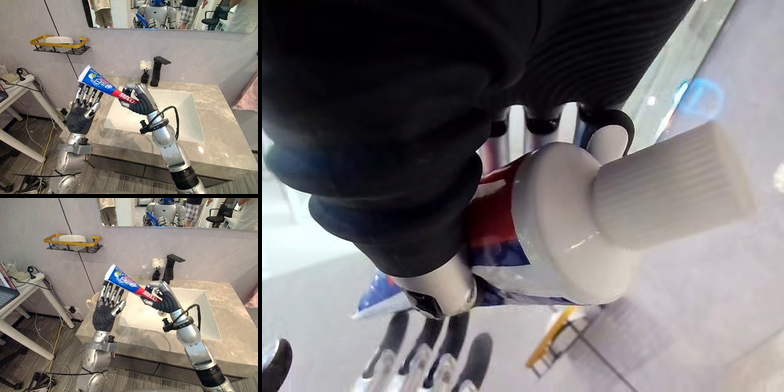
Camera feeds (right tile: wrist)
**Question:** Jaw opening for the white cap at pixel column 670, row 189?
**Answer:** 2.4 cm

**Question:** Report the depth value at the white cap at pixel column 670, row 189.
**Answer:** 5.8 cm

